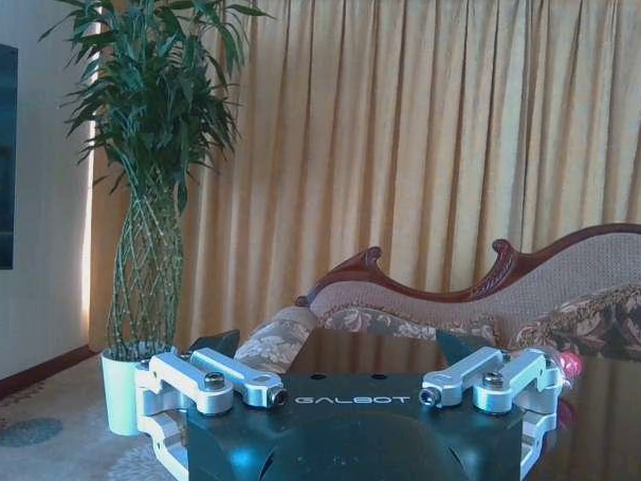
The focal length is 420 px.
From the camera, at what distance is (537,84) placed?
226.1 cm

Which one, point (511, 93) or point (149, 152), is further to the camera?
point (511, 93)

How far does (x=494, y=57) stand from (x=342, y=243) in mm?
1325

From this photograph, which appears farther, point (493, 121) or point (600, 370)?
point (493, 121)

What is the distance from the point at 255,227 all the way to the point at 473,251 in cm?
125.5

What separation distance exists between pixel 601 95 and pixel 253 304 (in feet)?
7.463

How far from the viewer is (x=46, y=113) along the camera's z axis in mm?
2213

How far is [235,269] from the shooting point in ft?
8.112

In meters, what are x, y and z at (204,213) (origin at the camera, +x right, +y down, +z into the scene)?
(-0.694, -0.165, 2.488)

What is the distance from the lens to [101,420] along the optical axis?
190.3 centimetres

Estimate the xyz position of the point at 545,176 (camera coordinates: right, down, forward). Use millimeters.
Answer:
(1244, -357, 2289)

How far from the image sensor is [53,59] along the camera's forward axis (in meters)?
2.237

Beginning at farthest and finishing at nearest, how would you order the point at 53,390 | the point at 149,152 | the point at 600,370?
the point at 53,390 > the point at 149,152 > the point at 600,370

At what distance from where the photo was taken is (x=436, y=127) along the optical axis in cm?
233.3

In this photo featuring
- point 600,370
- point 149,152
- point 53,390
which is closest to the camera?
point 600,370

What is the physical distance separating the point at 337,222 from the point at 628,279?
140.4cm

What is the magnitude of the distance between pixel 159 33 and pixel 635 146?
2.502m

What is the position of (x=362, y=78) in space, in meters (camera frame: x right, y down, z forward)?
(0.240, -0.927, 2.375)

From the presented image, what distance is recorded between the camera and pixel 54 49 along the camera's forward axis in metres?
2.240

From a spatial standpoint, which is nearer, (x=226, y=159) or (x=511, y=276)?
(x=511, y=276)

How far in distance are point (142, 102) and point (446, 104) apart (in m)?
1.582

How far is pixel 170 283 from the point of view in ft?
6.262

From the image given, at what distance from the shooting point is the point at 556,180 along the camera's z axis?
230.8 cm
